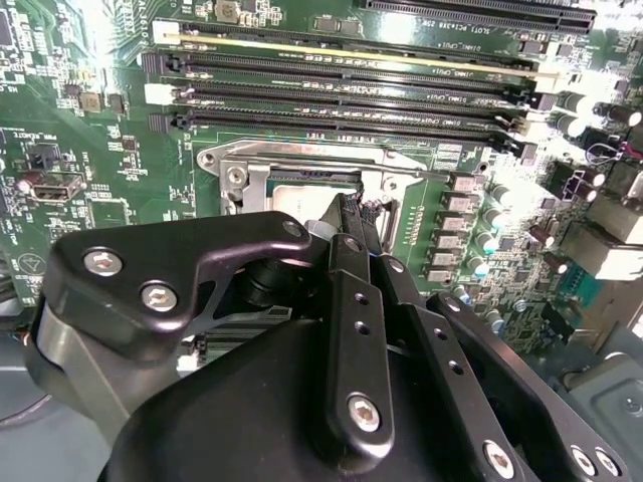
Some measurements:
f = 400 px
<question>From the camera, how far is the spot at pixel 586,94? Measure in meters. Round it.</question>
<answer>0.17</answer>
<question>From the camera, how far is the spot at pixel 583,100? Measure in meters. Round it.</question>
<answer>0.17</answer>
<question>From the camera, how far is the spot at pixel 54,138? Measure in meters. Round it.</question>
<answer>0.16</answer>
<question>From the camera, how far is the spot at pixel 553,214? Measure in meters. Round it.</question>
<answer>0.20</answer>
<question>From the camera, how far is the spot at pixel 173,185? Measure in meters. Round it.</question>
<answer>0.18</answer>
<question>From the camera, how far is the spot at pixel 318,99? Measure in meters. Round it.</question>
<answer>0.16</answer>
